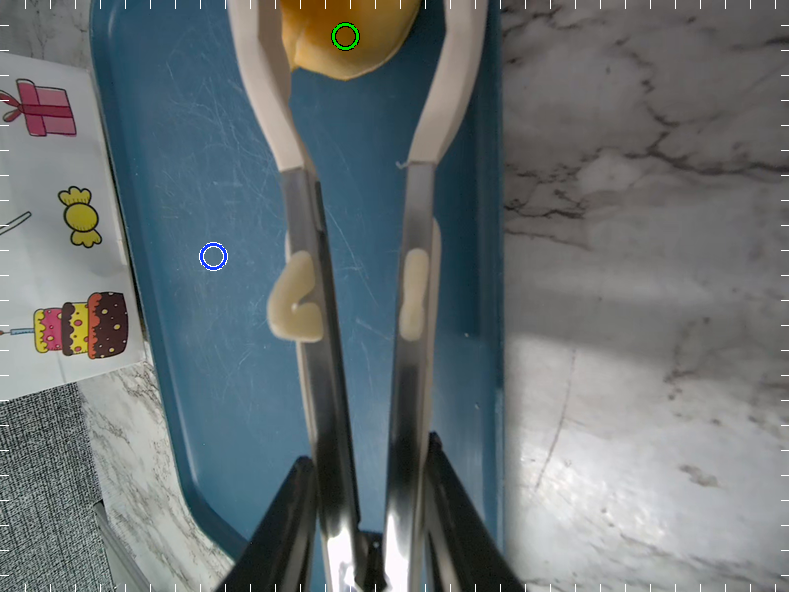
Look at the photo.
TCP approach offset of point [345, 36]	2in.
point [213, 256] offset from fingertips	Left: 4in / up: 0in / forward: 5in.
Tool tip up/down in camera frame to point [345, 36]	Up.
